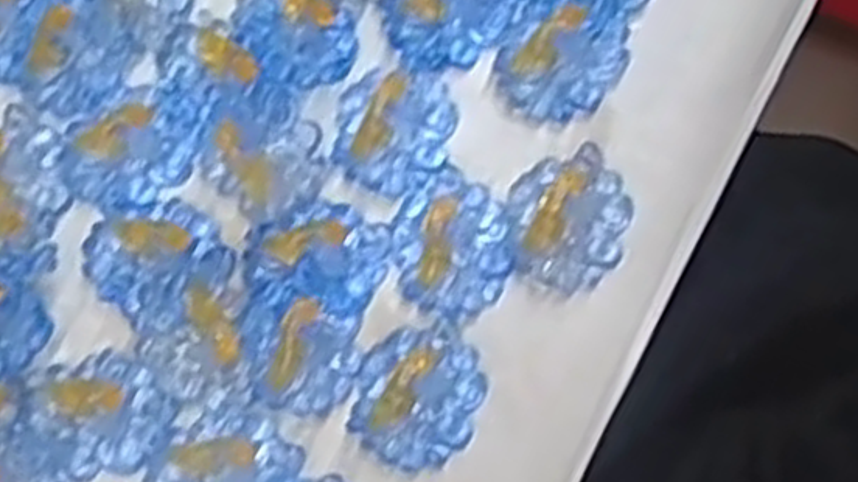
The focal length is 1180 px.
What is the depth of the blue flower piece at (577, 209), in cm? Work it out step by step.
Opposite edges: (586, 142), (585, 290)
Actual size ≈ 3.8 cm
Size in the image = sqrt((586 - 585)^2 + (290 - 142)^2) = 148 px
Distance from the camera = focal length * actual size / size in the image = 1180 * 3.8 / 148 = 30.3 cm
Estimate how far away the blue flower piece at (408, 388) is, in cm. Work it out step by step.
Opposite edges: (414, 328), (414, 472)
Actual size ≈ 3.6 cm
Size in the image = 472 - 328 = 144 px
Distance from the camera = focal length * actual size / size in the image = 1180 * 3.6 / 144 = 29.5 cm
